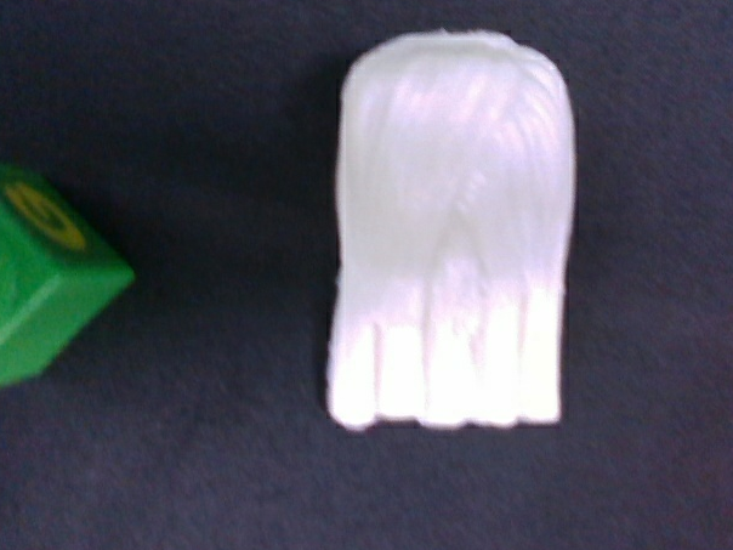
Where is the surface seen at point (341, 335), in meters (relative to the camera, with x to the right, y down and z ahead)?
(-0.005, 0.013, 0.155)

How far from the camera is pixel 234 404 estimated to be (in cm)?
16.4

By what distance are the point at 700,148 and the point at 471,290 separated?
61 millimetres

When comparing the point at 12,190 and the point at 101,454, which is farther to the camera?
the point at 101,454

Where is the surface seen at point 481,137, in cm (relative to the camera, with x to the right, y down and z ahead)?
(2.1, -2.5, 13.4)

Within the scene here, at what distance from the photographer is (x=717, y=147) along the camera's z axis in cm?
16.0

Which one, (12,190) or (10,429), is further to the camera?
(10,429)

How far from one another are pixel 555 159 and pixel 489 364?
0.145ft

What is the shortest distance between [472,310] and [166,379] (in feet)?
0.227

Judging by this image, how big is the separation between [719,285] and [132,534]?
0.456ft

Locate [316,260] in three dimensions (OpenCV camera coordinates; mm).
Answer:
(-11, -3, 163)

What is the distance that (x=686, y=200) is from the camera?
160mm

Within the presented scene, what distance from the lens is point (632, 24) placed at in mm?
161

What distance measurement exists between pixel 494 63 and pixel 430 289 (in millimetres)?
45

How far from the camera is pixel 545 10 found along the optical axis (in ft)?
0.531

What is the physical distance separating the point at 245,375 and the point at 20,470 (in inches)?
2.13

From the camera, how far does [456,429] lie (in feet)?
0.531

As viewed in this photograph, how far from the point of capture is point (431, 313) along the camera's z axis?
15.0 centimetres

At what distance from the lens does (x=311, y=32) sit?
6.45 inches

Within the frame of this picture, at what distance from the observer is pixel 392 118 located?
0.134 m
